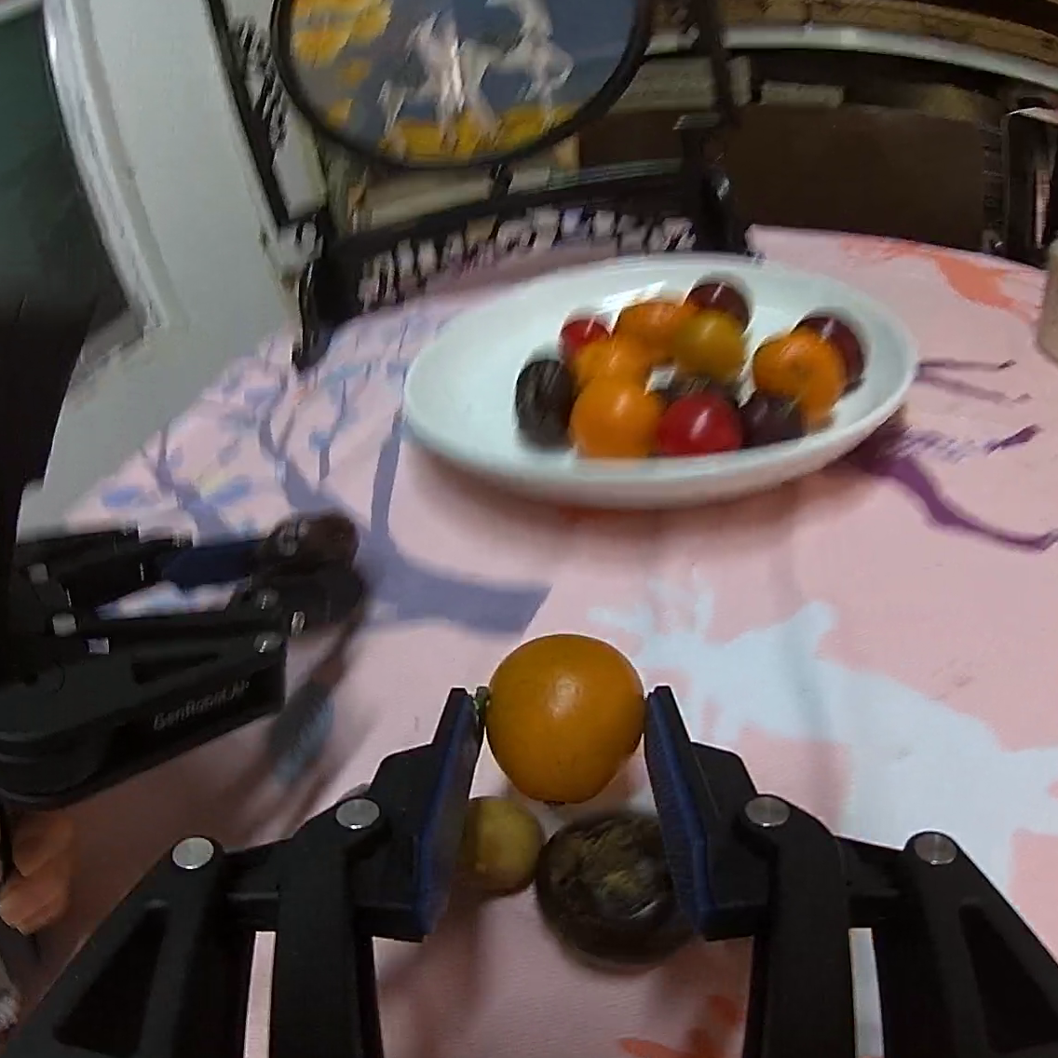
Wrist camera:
Which is the closer of the two, the dark fruit at (544, 386) or the white plate? The dark fruit, by the look of it.
Work out how long the dark fruit at (544, 386) is. My estimate is 0.037 metres.
Now find how far the orange at (564, 718) is from the dark fruit at (544, 386). Looks like 0.154 metres.
the depth at the orange at (564, 718)? 0.112 metres from the camera.
